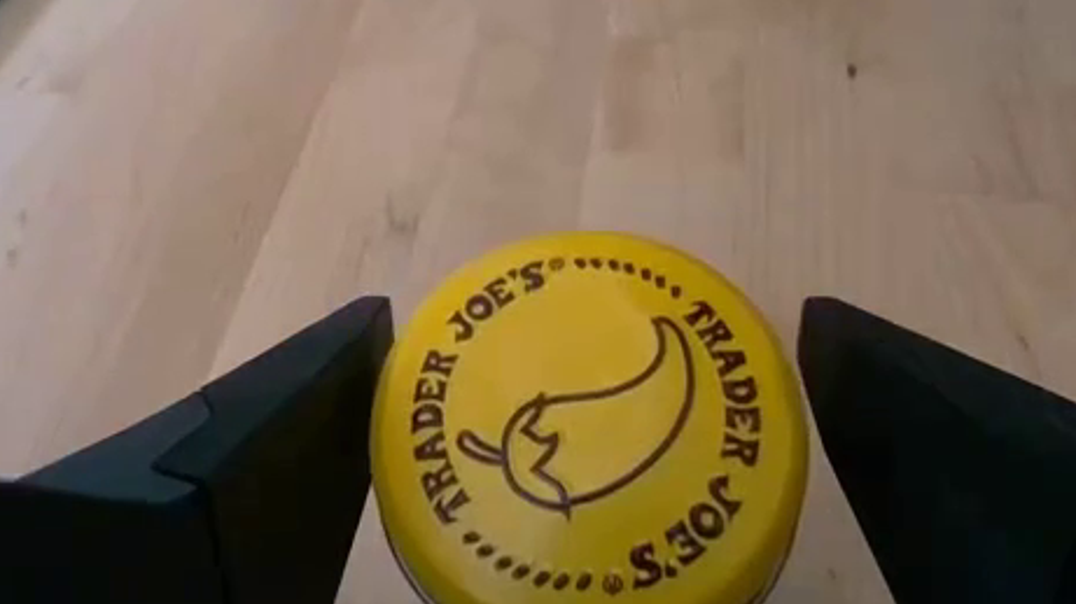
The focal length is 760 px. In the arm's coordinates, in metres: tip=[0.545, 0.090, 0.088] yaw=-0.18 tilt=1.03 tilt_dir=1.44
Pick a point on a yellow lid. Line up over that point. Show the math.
Yellow lid: pixel (591, 425)
Where the gripper would land: (596, 342)
Offset right in the picture ≈ -0.001 m
Offset up in the picture ≈ -0.023 m
Picture right, in the arm's axes = (cos(yaw), sin(yaw)) = (cos(-0.18), sin(-0.18)) = (0.984, -0.179)
Picture up, in the arm's axes = (-sin(yaw), cos(yaw)) = (0.179, 0.984)
Move = offset right × picture right + offset up × picture up = -0.001 × (0.984, -0.179) + (-0.023) × (0.179, 0.984) = (-0.005, -0.022) m
New position = tip + move = (0.545, 0.090) + (-0.005, -0.022) = (0.540, 0.068) m
Distance to move = √((-0.005)² + (-0.022)²) = 0.023 m
Lined up already (within 0.02 m)? 0.023 ≥ 0.02, so no
